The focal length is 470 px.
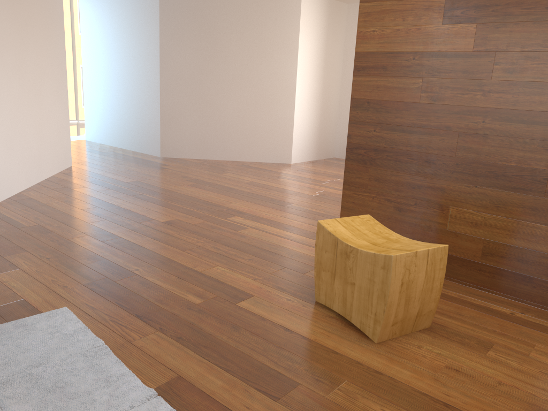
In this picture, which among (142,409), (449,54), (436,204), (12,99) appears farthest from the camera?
(12,99)

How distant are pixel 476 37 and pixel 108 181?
380 centimetres

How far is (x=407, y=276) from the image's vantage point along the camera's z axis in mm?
2034

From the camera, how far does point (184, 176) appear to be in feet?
17.8

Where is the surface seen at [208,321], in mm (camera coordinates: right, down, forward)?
(-304, 541, 2218)

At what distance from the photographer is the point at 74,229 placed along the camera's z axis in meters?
3.41

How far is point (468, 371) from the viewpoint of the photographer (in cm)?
193

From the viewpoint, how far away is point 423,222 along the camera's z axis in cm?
290

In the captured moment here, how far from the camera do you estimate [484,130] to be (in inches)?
102

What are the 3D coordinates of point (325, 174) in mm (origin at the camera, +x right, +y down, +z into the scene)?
(659, -400, 6060)

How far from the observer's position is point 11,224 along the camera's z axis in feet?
11.3

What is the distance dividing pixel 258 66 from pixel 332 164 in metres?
1.71

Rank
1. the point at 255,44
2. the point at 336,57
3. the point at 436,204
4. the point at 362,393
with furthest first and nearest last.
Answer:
1. the point at 336,57
2. the point at 255,44
3. the point at 436,204
4. the point at 362,393

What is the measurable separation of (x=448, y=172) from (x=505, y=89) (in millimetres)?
534

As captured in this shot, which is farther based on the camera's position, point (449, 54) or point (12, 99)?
point (12, 99)

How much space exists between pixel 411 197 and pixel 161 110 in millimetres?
4486

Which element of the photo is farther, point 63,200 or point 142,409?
point 63,200

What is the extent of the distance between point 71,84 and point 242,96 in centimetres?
1136

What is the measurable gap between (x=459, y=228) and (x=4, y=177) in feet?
12.0

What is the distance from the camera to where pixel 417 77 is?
9.13 feet

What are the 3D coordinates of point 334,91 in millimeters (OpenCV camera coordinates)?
(907, -1714, 7152)

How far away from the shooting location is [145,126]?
678 cm

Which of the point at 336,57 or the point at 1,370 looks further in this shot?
the point at 336,57
